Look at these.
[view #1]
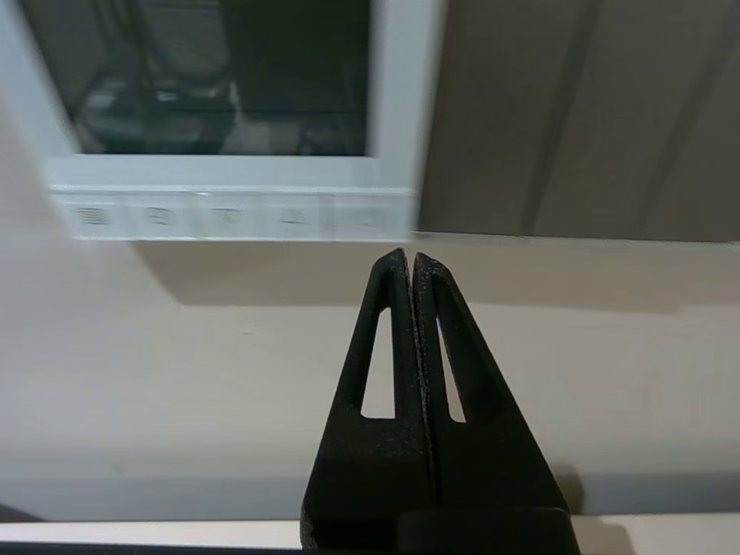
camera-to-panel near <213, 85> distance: 101 millimetres
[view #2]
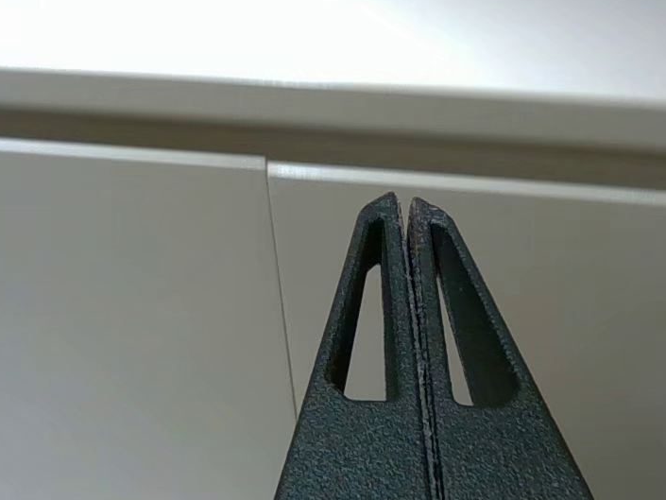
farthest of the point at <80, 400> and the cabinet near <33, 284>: The point at <80, 400>
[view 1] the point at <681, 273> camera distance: 167 millimetres
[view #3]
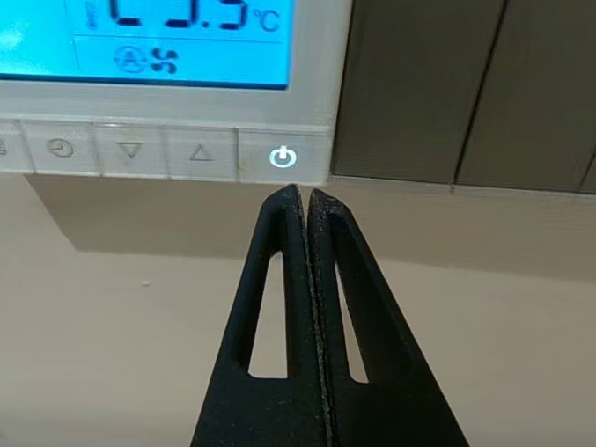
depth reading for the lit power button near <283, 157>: 130 millimetres
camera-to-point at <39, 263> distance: 182 millimetres
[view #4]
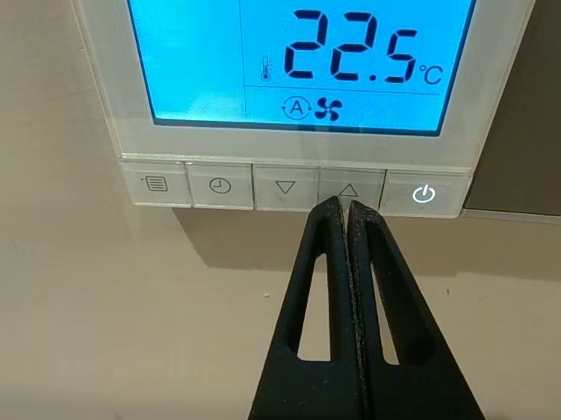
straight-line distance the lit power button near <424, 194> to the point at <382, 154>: 17 millimetres
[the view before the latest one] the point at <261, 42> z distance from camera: 112 millimetres
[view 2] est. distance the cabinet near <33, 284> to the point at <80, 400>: 133 millimetres
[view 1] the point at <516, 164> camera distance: 117 millimetres
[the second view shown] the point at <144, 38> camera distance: 326 millimetres
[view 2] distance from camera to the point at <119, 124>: 329 millimetres
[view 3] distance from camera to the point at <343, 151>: 133 millimetres
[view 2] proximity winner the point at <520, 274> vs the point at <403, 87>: The point at <403, 87>
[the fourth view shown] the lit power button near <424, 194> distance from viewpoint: 120 millimetres
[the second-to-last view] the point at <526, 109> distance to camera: 124 millimetres
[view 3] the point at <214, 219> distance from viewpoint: 168 millimetres
